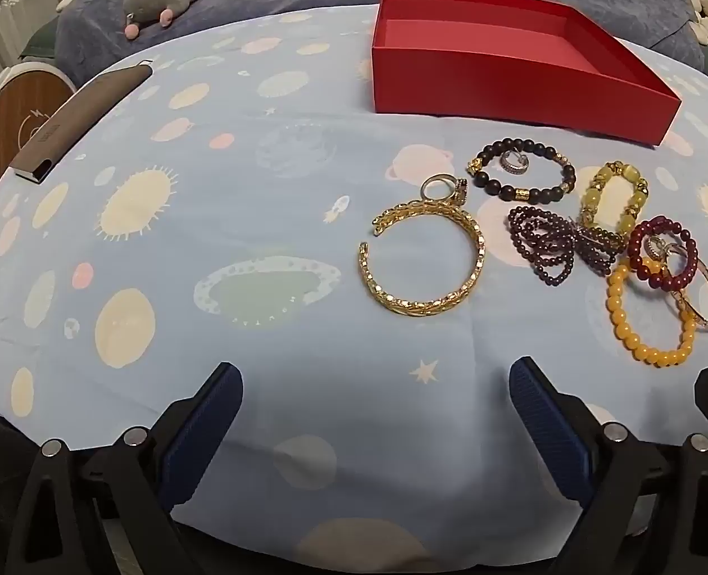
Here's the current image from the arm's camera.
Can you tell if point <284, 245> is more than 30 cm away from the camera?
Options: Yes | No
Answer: No
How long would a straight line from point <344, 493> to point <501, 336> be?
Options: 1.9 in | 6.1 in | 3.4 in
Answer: 3.4 in
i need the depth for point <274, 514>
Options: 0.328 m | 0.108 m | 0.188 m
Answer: 0.108 m
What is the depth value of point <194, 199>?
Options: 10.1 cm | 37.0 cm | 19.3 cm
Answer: 19.3 cm
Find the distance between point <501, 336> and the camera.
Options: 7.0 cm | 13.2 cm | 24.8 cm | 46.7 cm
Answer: 13.2 cm
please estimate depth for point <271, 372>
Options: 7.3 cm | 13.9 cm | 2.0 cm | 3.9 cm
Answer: 13.9 cm
